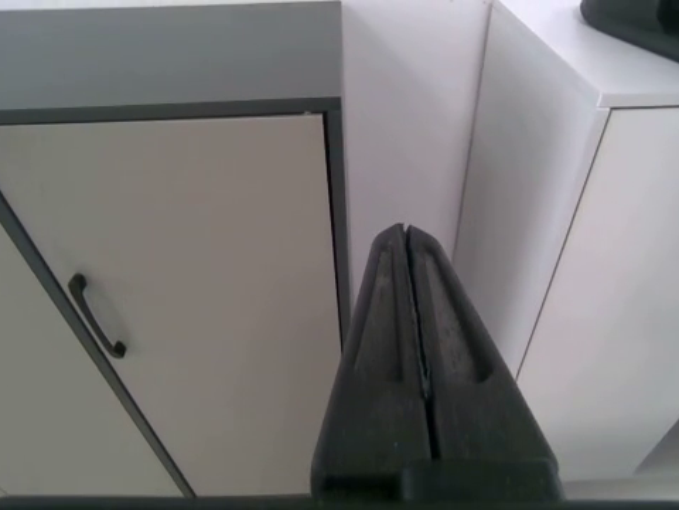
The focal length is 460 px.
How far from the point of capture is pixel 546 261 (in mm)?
303

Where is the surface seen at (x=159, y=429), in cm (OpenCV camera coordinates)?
(-16.6, 16.2, 43.6)

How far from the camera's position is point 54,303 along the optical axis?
321 mm

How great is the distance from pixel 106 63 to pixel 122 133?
60mm

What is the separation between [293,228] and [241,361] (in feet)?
0.464

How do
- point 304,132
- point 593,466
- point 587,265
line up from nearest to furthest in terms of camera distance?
point 304,132 → point 587,265 → point 593,466

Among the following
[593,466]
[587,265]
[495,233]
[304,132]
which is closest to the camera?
[304,132]

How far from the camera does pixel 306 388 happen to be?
395mm

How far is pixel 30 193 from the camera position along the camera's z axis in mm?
264

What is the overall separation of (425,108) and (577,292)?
23.3 cm

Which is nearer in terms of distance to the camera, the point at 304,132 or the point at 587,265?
the point at 304,132

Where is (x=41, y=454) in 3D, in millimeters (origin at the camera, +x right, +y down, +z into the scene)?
(-286, 191, 458)

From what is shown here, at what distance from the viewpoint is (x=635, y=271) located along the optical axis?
0.308m

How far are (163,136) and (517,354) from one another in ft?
0.995

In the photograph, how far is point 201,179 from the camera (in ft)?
0.848

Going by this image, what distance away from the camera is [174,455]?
1.538ft

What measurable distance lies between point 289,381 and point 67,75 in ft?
0.860

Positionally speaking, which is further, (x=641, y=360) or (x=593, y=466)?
(x=593, y=466)

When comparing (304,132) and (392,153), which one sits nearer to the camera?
(304,132)

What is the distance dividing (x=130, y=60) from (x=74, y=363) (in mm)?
232

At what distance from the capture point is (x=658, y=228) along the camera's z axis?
284 millimetres

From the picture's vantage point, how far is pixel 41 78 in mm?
257

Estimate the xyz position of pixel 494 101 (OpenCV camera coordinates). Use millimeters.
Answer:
(133, -132, 391)
